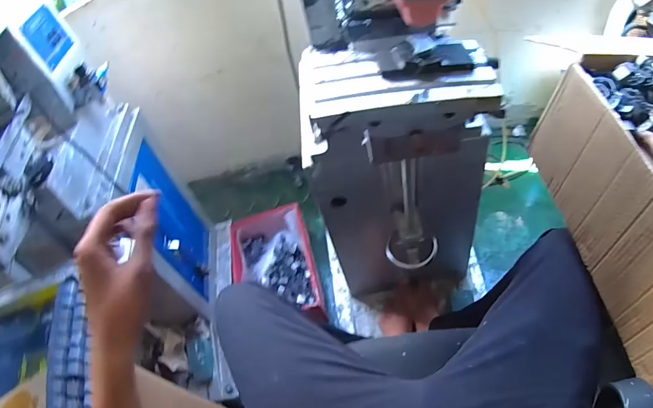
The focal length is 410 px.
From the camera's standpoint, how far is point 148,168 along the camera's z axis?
974 mm

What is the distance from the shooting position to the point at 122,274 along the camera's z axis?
0.968 feet

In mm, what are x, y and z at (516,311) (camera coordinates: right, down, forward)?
(261, 144, 500)

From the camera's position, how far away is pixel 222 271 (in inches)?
51.23

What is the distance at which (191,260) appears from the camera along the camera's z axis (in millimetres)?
1081

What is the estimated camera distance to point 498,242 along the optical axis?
1274 millimetres

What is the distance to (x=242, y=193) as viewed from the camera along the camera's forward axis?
161.5 centimetres

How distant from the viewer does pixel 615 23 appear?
1.077 m

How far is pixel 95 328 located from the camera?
0.936 feet

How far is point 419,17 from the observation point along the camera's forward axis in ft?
1.240
